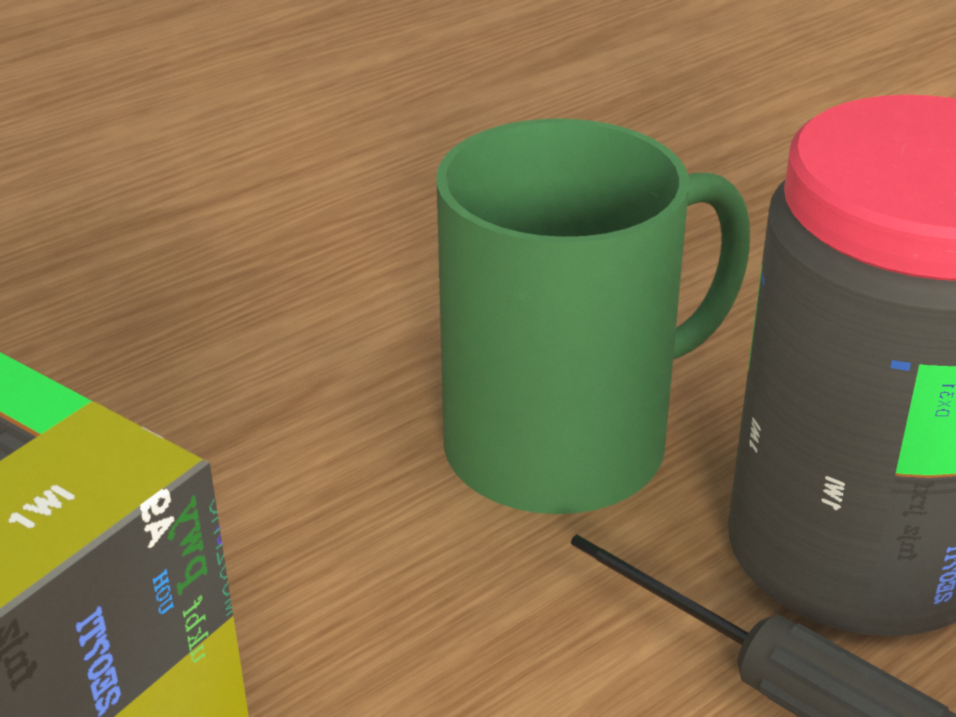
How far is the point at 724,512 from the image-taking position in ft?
1.543

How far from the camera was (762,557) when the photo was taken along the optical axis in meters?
0.428

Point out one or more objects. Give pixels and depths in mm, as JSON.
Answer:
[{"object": "mug", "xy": [569, 307], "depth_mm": 422}]

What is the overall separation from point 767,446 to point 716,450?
0.088 m

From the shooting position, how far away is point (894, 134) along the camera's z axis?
0.381 metres

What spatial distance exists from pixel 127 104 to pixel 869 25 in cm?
39.8

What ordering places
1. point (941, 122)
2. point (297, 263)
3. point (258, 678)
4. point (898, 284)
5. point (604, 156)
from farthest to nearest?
point (297, 263)
point (604, 156)
point (258, 678)
point (941, 122)
point (898, 284)

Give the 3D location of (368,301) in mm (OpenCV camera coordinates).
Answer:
(-44, -23, 571)

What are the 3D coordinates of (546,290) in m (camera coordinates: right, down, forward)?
(0.020, -0.020, 0.419)

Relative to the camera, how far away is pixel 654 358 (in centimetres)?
44.9

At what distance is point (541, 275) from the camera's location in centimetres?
41.6

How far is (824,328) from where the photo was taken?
0.370 meters

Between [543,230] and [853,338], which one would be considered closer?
[853,338]

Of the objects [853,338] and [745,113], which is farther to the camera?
[745,113]

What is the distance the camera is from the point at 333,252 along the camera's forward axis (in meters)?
0.601

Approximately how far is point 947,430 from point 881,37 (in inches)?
17.80

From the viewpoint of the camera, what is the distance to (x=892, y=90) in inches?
28.37

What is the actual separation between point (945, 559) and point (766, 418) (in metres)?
0.063
